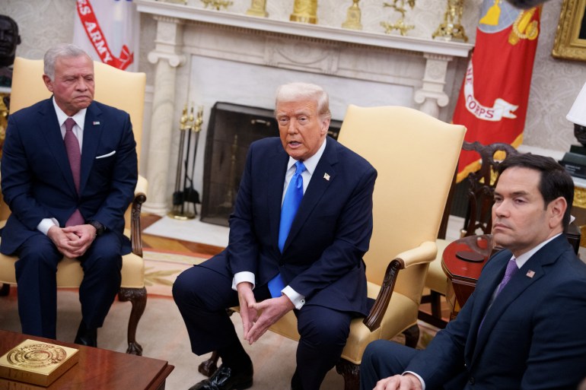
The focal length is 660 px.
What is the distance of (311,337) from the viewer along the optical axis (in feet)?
8.02

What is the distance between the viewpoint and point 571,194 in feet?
6.13

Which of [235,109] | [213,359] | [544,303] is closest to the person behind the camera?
[544,303]

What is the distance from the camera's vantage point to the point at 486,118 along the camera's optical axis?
14.6 ft

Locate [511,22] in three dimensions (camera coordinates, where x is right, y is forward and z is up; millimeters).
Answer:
(1408, 4293, 1116)

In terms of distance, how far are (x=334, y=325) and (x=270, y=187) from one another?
64 cm

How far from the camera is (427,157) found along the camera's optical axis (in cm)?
299

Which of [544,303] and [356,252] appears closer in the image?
[544,303]

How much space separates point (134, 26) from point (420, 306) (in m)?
3.12

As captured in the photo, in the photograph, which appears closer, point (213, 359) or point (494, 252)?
point (494, 252)

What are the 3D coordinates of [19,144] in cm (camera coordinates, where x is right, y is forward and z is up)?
(-123, 298, 23)

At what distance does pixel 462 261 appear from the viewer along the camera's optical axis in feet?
8.41

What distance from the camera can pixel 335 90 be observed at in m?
5.10

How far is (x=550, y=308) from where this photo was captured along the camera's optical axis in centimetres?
170

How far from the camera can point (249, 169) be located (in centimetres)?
283

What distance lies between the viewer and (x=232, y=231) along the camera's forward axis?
280 centimetres

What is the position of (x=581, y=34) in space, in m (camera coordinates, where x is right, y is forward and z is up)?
(1.90, 4.39, 1.06)

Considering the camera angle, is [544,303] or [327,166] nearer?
[544,303]

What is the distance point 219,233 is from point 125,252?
215 centimetres

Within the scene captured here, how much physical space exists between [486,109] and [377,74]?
36.1 inches

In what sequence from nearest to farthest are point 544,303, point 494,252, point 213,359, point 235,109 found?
point 544,303 < point 494,252 < point 213,359 < point 235,109

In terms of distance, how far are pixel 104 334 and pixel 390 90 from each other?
111 inches

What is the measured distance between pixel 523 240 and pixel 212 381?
1.50m
